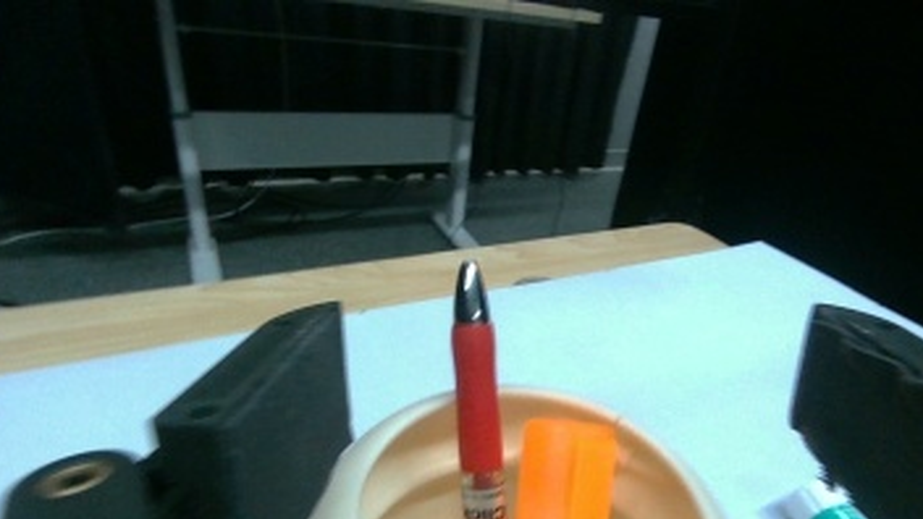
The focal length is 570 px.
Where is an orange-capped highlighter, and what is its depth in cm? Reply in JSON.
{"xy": [567, 465], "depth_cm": 14.6}
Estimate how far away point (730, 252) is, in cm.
53.1
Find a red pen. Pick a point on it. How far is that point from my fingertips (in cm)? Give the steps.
Where the fingertips would meet: at (567, 353), depth ≈ 11.4 cm
Red pen: at (475, 336), depth ≈ 14.5 cm
Ahead = object depth − fingertip depth = 14.5 − 11.4 = 3.1 cm
Right of the fingertips ≈ -2.0 cm
Down from the fingertips ≈ -0.2 cm
Total distance = √(ahead² + right² + down²) = √(3.1² + (-2.0)² + (-0.2)²) = 3.7 cm
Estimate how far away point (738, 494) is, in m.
0.276
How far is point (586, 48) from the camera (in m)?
2.270
